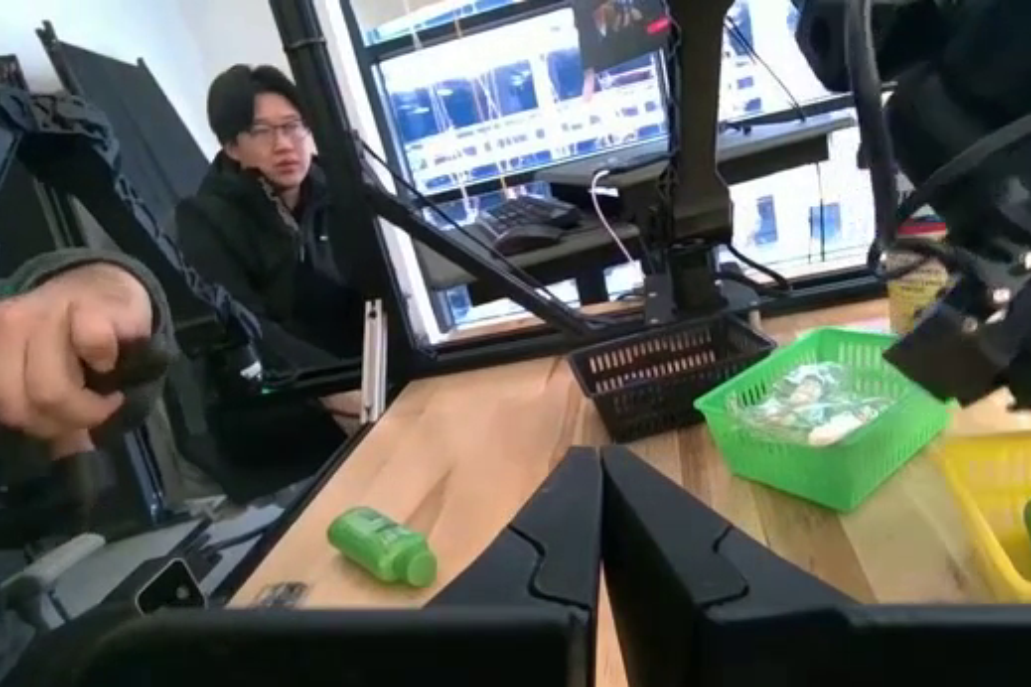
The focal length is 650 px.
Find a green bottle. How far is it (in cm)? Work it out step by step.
Position in the image: (388, 549)
Edge pixels: (371, 572), (397, 525)
Size in pixels = sqrt((397 - 371)**2 + (572 - 525)**2) = 54 px
Real size ~ 3.4 cm
Distance from the camera = focal length * real size / size in pixels = 650 * 3.4 / 54 = 40.9 cm
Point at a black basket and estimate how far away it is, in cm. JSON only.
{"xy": [712, 340], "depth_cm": 61.8}
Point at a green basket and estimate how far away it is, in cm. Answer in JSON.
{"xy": [835, 473], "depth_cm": 37.0}
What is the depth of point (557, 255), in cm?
110.6
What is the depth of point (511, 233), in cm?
115.7
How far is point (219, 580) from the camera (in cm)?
46.5
